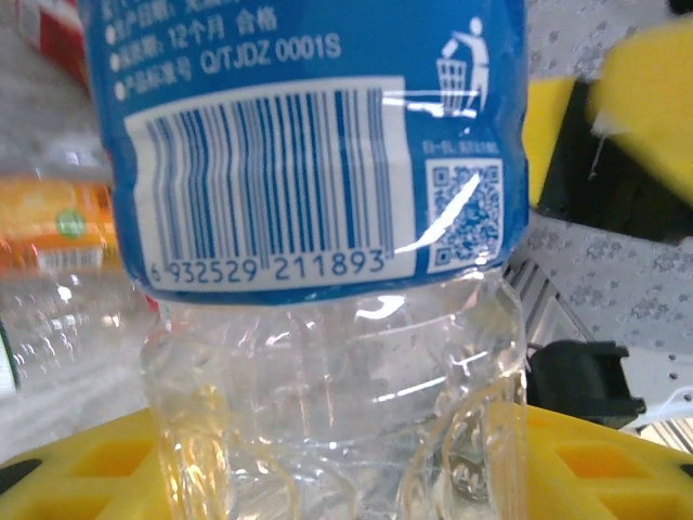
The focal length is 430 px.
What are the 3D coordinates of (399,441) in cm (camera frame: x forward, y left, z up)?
(6.7, -0.7, -2.8)

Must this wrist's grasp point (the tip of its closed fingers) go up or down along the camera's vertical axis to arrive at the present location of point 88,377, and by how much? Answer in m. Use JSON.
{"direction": "down", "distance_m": 0.039}

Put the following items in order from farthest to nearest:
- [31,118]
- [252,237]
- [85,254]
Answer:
[31,118]
[85,254]
[252,237]

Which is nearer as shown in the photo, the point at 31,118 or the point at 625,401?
the point at 31,118

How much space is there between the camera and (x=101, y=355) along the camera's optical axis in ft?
0.904

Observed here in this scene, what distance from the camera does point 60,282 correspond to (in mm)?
279

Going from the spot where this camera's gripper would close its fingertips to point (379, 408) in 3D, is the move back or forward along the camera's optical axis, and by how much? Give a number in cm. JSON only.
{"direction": "back", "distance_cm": 2.6}

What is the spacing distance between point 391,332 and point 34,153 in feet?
1.139

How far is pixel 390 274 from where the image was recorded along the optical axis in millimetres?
63

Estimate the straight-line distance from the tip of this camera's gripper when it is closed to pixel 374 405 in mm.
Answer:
29

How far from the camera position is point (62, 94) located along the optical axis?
33.9cm

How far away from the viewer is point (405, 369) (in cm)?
6.8

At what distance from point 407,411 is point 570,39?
0.627 metres

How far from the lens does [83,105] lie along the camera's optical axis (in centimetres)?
34.5

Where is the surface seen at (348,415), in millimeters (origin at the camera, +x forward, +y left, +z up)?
(67, 1, -24)

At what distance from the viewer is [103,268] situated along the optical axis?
271 mm

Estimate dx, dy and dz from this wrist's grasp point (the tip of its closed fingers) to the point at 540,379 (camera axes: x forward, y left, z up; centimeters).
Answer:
(29.3, -17.1, -7.4)

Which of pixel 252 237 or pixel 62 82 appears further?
pixel 62 82

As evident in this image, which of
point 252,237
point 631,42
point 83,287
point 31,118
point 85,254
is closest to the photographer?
point 252,237

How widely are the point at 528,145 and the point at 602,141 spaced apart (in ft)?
0.109

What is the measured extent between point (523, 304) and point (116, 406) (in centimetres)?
53.2

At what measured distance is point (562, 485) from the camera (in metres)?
0.059

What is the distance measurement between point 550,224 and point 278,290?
0.677m

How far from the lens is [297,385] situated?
68 millimetres

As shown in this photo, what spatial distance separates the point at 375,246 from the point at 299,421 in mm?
30

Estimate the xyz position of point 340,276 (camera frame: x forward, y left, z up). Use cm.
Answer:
(6.2, 0.2, -0.2)

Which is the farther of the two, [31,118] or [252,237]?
[31,118]
